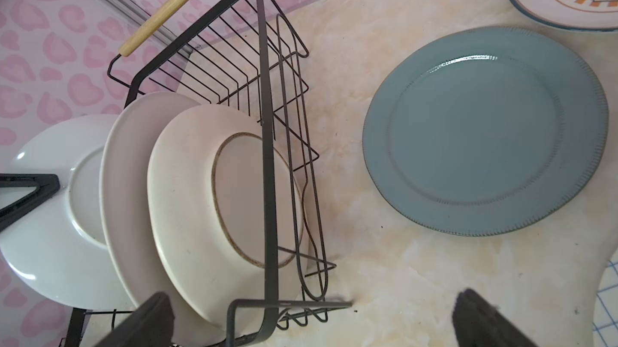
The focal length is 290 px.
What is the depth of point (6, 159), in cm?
58.2
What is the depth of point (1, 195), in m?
0.25
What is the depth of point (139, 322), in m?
0.08
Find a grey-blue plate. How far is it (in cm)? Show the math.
Position in the image: (485, 124)
Opposite edges: (485, 28), (485, 234)
Apparent size = 234 − 28 = 206 px
Actual size ≈ 21.6 cm
Distance = focal length × actual size ÷ apparent size = 290 × 21.6 ÷ 206 = 30.4 cm
